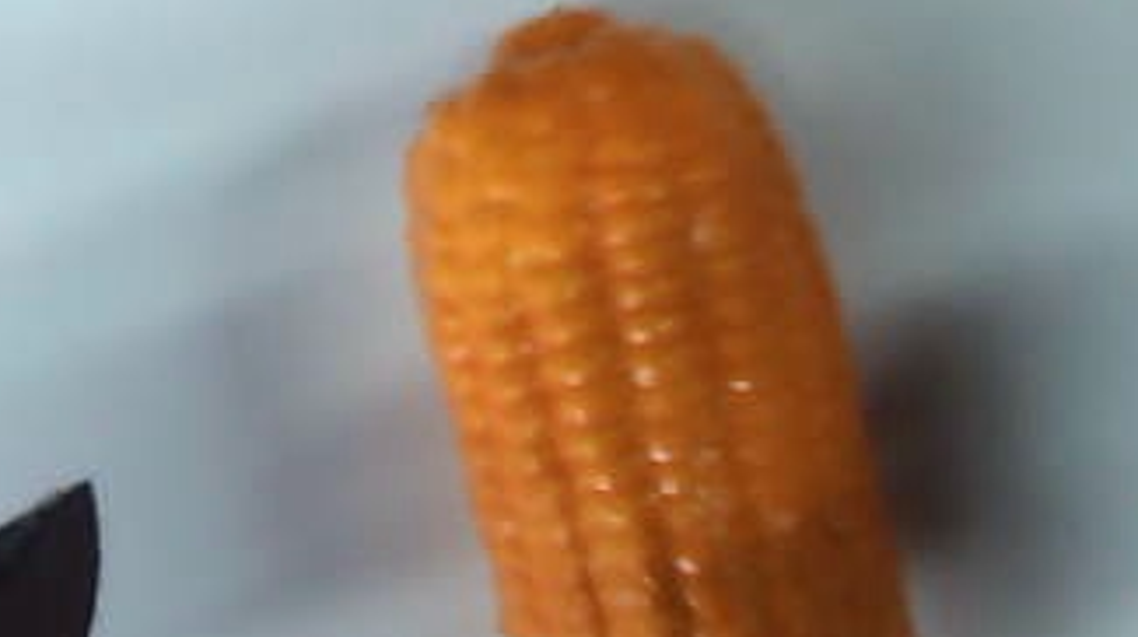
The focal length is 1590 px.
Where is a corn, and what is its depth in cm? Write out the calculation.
Position in the image: (628, 292)
Opposite edges: (500, 588), (877, 494)
Size in the image = √((877 - 500)² + (588 - 494)²) = 389 px
Actual size ≈ 4.7 cm
Distance from the camera = focal length × actual size / size in the image = 1590 × 4.7 / 389 = 19.2 cm
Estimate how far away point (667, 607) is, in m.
0.181
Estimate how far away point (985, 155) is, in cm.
23.5
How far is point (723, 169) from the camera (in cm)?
18.9
